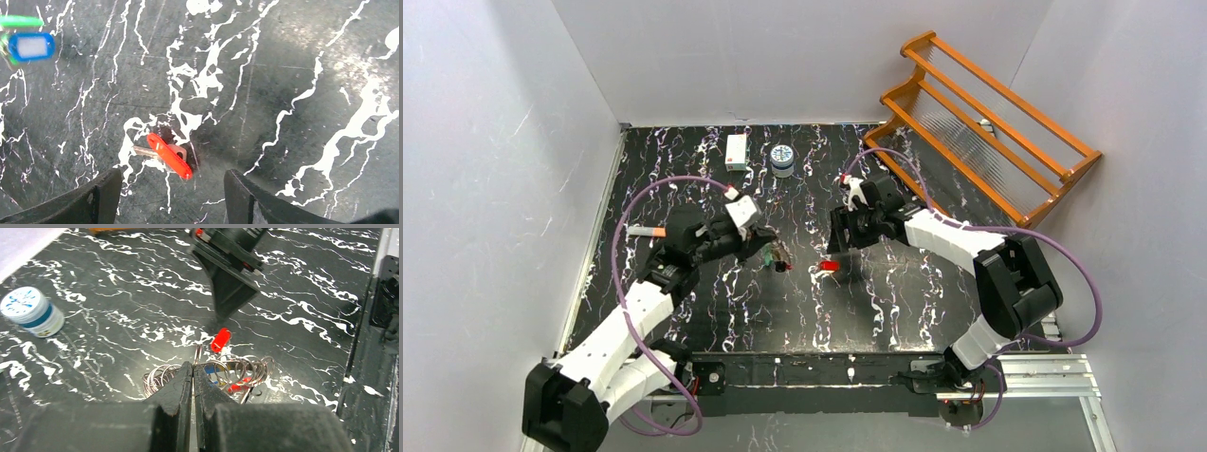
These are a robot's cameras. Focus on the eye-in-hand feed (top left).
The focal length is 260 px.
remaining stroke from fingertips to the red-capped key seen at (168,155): 3.9cm
